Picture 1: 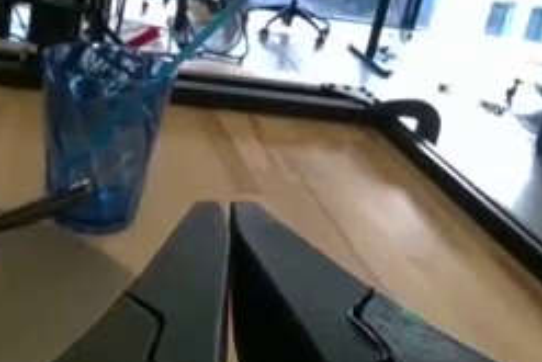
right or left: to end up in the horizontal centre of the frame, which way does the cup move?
right
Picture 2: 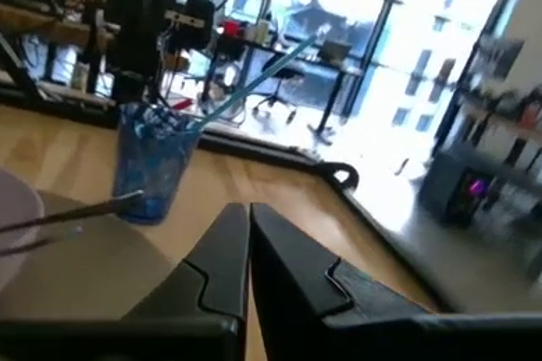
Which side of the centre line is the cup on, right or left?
left
